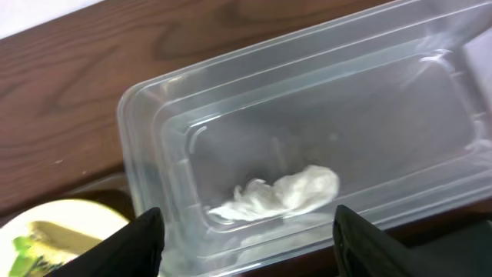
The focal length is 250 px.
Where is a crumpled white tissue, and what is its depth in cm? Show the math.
Pixel: (281, 192)
Endpoints: (209, 214), (339, 181)
Apparent span = sqrt((339 - 209)^2 + (214 - 181)^2) = 134 px
True span: about 12.5 cm
Distance = focal length * true span / apparent span = 250 * 12.5 / 134 = 23.3 cm
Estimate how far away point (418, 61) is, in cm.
25.6
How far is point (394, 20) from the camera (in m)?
0.259
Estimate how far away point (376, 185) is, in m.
0.236
